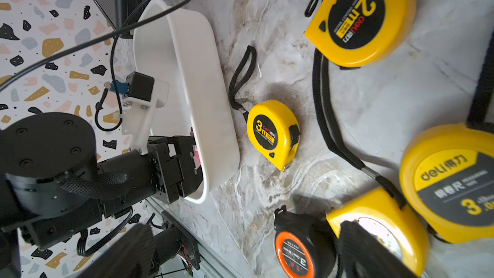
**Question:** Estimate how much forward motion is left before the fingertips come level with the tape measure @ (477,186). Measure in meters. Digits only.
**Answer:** 0.020

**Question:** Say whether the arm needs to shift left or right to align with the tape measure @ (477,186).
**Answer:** right

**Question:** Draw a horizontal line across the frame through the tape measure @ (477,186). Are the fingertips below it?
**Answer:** yes

